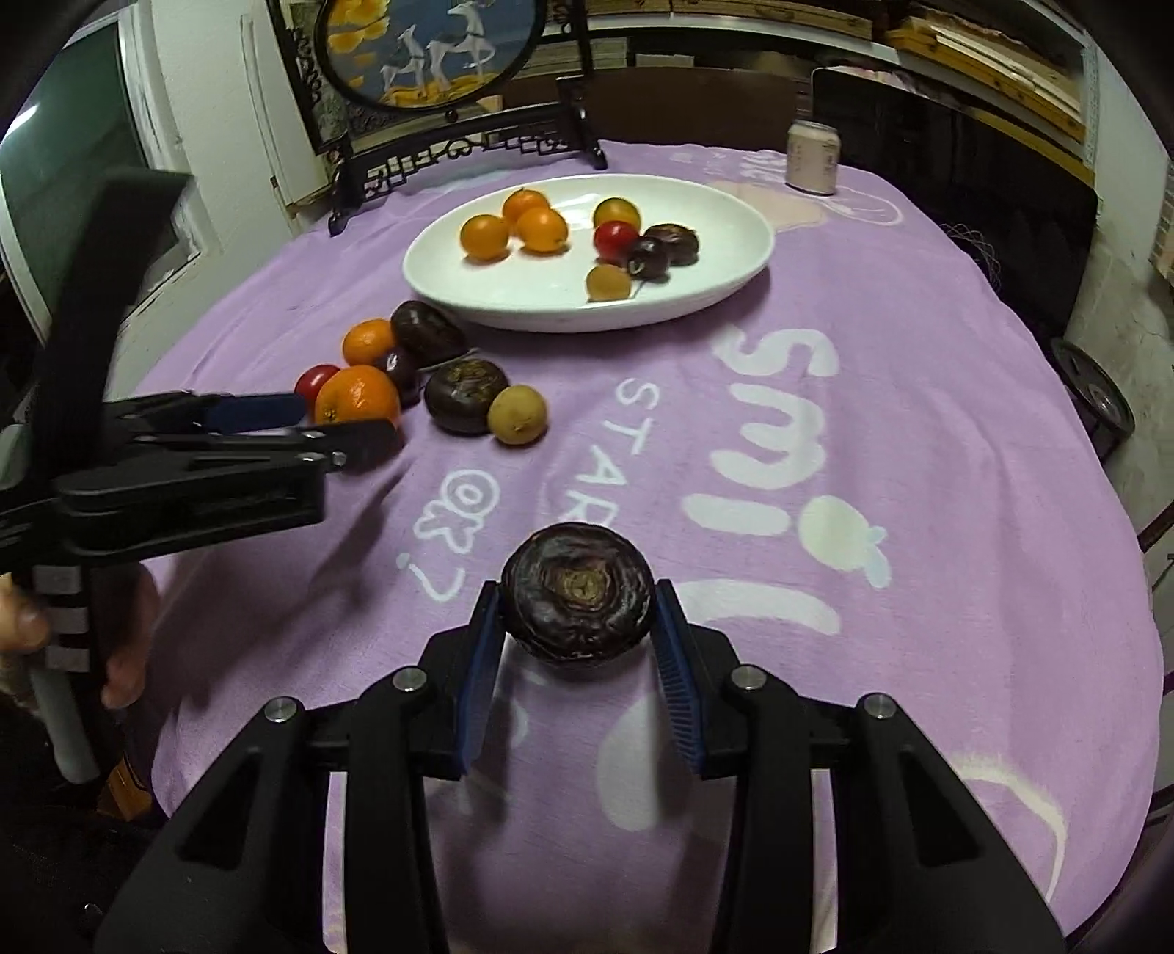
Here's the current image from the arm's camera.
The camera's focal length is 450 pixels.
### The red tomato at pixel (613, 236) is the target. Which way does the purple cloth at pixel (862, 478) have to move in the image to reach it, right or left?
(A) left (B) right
A

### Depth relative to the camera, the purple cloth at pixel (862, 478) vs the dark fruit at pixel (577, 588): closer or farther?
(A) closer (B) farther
B

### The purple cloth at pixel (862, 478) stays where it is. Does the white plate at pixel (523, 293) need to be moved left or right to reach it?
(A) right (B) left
A

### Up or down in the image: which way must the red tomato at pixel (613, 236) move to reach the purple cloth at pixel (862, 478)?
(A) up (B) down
B

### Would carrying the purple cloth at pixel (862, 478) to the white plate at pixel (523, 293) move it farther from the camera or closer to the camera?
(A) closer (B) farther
B

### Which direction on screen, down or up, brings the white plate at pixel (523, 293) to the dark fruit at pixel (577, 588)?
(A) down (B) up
A

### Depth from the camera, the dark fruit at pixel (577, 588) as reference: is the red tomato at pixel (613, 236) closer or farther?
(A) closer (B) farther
B

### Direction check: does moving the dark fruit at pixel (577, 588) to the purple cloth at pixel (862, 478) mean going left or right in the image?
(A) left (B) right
B

